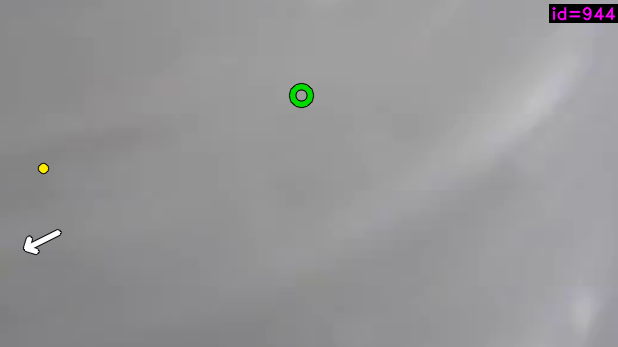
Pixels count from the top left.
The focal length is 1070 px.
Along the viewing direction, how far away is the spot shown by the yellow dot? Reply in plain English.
It's 267 millimetres away.
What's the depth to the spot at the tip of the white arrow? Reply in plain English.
It's roughly 248 millimetres from the lens.
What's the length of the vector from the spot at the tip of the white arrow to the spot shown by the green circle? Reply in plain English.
Just about 83 millimetres.
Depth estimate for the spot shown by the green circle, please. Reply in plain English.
Approximately 287 millimetres.
